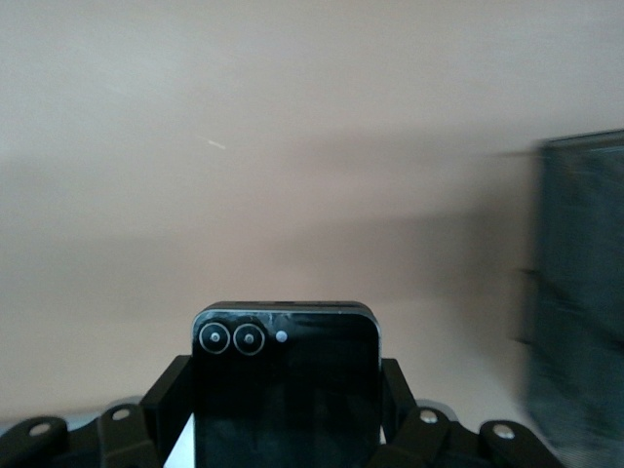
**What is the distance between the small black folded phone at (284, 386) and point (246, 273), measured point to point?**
~0.262 m

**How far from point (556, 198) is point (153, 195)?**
~0.396 m

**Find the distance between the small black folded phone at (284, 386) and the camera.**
~0.140 m

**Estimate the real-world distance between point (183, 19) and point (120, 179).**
~0.156 m

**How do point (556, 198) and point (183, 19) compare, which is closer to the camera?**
point (183, 19)

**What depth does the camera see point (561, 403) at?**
~0.373 m

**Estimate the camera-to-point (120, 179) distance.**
~0.359 m

